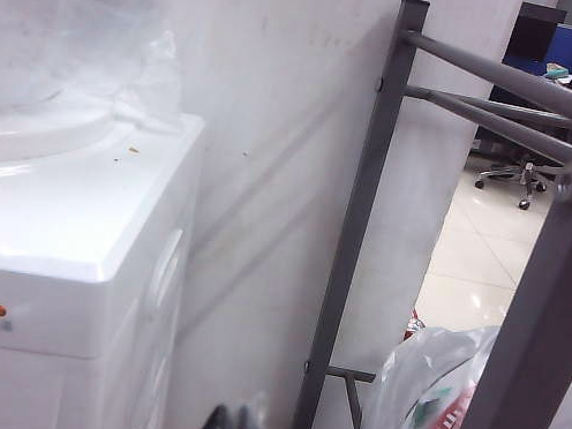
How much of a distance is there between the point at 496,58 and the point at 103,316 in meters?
0.398

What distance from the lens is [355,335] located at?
1.893 feet

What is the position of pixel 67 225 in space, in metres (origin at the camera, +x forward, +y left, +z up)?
(0.234, 0.098, -0.005)

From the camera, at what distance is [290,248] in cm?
53.9

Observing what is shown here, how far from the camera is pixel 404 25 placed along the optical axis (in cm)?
42.8

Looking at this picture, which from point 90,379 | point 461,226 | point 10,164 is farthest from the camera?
point 461,226

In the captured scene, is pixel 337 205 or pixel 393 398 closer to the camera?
pixel 393 398

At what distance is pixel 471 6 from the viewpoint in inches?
17.51

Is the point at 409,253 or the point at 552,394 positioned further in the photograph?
the point at 409,253

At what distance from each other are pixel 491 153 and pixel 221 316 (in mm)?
5088

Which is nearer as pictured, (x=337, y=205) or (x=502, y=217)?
(x=337, y=205)

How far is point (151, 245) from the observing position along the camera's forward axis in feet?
0.960

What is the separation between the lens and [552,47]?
4.695 meters

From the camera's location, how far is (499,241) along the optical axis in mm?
3257

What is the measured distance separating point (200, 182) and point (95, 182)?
23.1 centimetres

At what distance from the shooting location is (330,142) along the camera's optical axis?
1.617 feet

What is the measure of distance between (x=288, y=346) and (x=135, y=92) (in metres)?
0.342

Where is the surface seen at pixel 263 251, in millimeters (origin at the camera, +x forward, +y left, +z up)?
(541, 23, -39)

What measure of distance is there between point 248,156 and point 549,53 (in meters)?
5.063

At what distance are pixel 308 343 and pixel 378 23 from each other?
33.8cm

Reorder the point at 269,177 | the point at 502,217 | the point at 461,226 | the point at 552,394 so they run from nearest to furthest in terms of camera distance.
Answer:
the point at 552,394 → the point at 269,177 → the point at 461,226 → the point at 502,217

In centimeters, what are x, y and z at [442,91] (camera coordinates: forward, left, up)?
(45.9, -13.6, 10.7)

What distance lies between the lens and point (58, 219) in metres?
0.238
